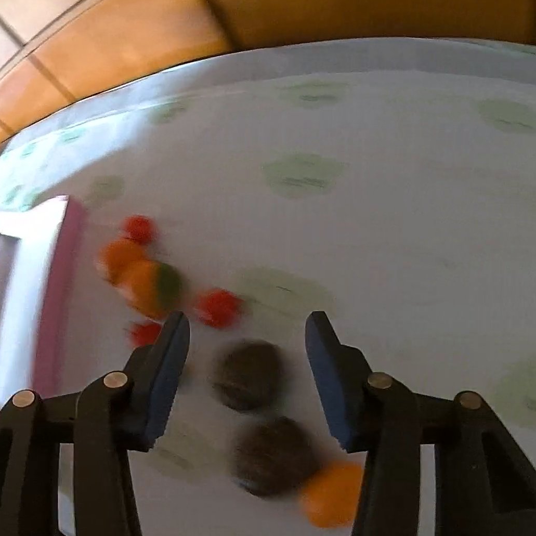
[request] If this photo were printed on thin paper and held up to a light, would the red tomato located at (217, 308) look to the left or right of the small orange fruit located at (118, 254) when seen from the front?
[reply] right
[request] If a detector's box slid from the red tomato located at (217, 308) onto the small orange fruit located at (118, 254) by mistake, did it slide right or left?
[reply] left
